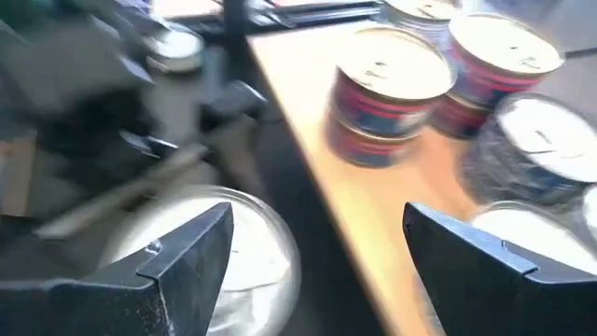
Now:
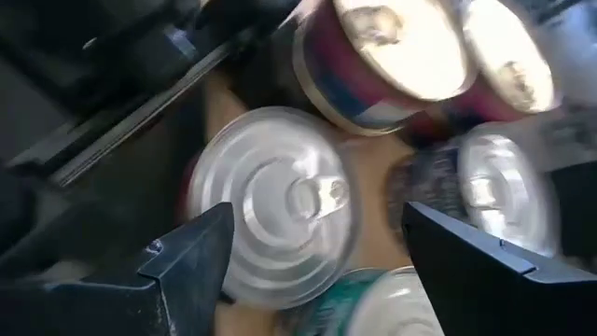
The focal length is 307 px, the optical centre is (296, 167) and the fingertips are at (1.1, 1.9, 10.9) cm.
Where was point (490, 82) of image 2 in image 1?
[492, 67]
